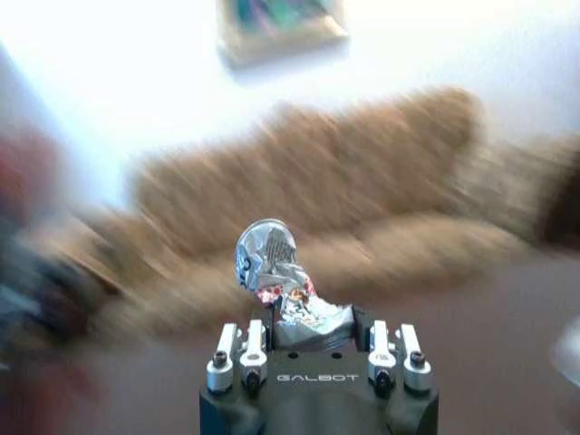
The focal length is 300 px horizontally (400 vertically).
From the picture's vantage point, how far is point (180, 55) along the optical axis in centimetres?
192.8

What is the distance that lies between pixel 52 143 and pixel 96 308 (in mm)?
1407

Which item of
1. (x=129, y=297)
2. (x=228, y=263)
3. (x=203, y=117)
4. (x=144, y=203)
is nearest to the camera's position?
(x=129, y=297)

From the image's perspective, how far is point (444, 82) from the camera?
1.845 m

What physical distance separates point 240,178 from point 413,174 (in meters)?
0.948

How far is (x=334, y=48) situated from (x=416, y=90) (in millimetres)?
554

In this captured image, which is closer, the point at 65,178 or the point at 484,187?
the point at 484,187

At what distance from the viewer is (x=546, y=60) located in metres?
1.817

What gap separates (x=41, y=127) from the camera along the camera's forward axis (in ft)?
6.600

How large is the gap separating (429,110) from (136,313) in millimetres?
1578

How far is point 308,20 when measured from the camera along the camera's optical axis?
1.867m

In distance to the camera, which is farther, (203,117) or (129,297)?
(203,117)

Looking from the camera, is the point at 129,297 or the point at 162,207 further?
the point at 162,207

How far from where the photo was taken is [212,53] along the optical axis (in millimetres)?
1919

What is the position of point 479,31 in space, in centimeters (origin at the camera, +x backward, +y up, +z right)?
(-181.8, 88.7, 115.8)

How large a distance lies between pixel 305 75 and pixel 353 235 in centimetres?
88.6

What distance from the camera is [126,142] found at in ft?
6.534

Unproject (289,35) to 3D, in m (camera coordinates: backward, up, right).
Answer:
(-1.880, 0.891, -0.025)

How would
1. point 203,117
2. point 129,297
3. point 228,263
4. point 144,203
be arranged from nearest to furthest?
point 129,297
point 228,263
point 144,203
point 203,117

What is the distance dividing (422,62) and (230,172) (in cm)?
130.5

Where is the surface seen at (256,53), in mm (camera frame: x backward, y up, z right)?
(-1910, 817, -237)

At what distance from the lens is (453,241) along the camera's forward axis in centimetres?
106.6

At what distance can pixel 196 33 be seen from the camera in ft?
6.270
